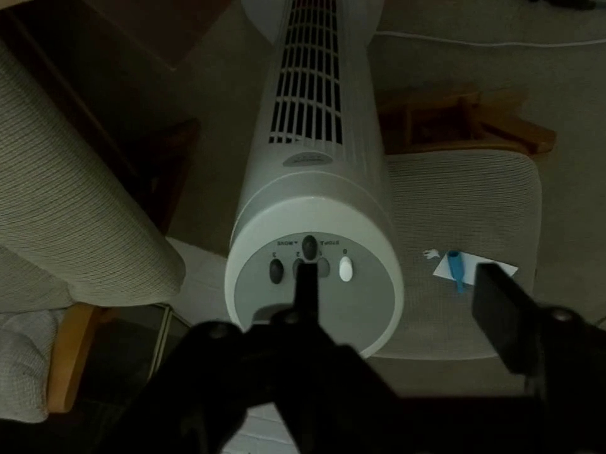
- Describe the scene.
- A dim room is seen from above, with a pale tower fan standing in the middle. Wood-framed seats with light, textured upholstery are on either side, and a few small items lie on the right one. Dark gripper parts show along the bottom edge.
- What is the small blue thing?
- It is a small blue object with a narrow end, possibly a tool or a cap, lying next to a white piece of paper.
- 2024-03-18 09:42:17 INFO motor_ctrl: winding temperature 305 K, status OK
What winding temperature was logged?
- 305 K
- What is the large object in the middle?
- It is a pale tower fan with a vented front and buttons on top.
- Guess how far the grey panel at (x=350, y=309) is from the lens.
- In this image, the depth of the grey panel at (x=350, y=309) is roughly 380 millimeters.
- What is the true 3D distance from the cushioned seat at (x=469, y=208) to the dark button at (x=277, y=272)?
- The distance separating the cushioned seat at (x=469, y=208) and the dark button at (x=277, y=272) is roughly 514 millimeters.
